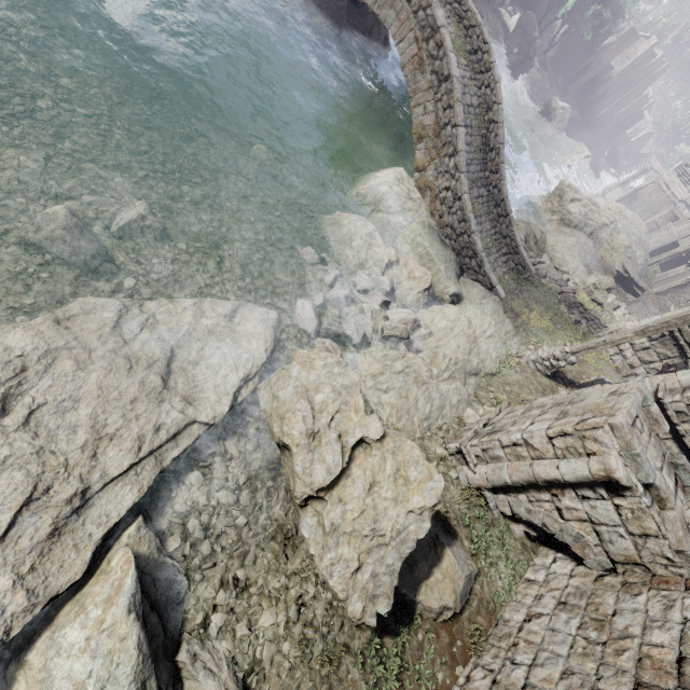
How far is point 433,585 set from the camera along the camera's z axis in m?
6.01

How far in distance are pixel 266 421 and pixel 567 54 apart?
82.5 m

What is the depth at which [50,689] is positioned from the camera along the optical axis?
365cm

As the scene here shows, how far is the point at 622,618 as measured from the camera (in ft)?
17.7

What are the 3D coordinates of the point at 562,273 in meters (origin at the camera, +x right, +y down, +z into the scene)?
(11.50, -3.80, 18.27)

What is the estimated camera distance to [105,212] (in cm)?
743

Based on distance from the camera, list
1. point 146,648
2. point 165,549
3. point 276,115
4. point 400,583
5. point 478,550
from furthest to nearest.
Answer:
point 276,115 > point 478,550 > point 400,583 > point 165,549 > point 146,648

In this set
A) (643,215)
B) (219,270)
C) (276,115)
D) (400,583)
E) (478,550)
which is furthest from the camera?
(643,215)

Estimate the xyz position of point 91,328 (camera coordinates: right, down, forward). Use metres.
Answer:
(-4.16, -0.27, 5.65)

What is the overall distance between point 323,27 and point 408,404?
16.2 meters

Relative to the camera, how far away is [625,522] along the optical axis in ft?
19.4

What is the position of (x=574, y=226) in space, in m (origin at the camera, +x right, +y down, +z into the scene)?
(15.86, -8.18, 23.89)

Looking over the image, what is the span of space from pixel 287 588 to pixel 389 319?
670cm

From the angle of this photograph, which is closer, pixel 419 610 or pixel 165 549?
pixel 165 549

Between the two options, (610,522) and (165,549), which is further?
(610,522)

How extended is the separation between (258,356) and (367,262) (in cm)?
523

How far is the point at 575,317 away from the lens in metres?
15.2

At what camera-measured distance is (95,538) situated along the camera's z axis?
14.5 feet

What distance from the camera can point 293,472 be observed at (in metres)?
5.27

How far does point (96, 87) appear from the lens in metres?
8.79

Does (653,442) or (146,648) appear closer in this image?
(146,648)

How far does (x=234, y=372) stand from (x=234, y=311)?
5.34ft

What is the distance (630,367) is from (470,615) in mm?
13251
